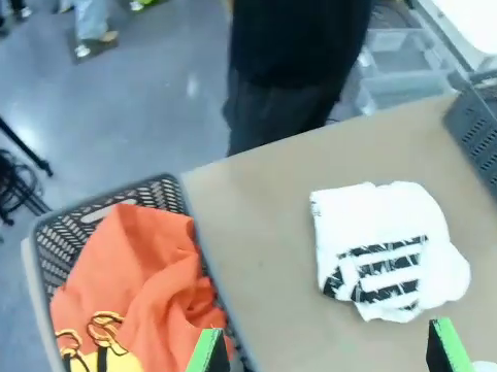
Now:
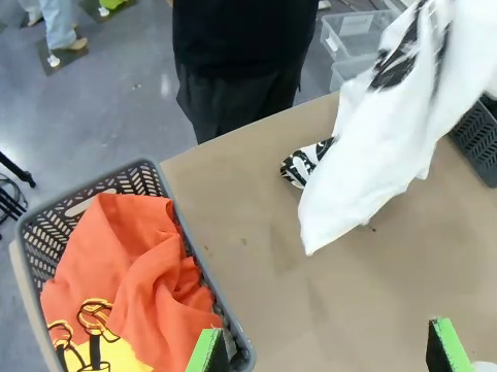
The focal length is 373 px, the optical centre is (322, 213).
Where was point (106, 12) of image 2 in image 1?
[139, 7]
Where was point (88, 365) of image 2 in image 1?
out of view
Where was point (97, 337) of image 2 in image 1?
[105, 349]
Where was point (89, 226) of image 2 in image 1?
[105, 236]
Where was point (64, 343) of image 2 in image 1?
[71, 352]
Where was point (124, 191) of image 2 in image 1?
[144, 202]
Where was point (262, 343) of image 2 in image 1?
[270, 366]
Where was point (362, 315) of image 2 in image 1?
[372, 346]
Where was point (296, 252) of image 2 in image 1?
[313, 279]
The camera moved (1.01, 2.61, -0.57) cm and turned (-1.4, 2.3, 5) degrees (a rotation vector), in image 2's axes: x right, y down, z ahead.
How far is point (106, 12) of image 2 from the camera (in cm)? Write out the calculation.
In image 1: (139, 7)
Lens distortion: too large to triangulate
Depth by eye ≈ 176.5 cm
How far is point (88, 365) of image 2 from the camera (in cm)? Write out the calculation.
In image 1: out of view, so can't triangulate
Depth by eye ≈ 33.7 cm
